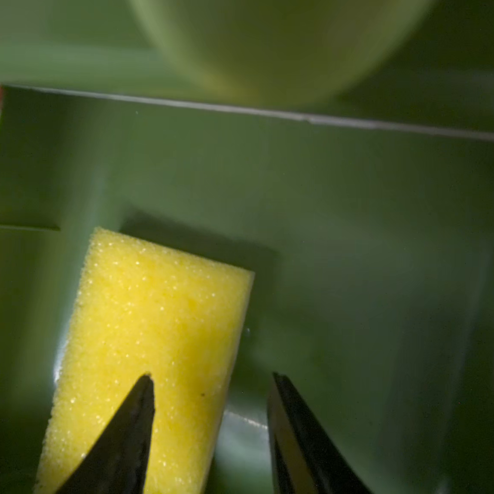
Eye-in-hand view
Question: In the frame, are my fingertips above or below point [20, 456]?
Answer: above

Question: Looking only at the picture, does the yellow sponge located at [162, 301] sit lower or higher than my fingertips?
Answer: higher

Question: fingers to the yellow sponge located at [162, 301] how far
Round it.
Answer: 4 cm

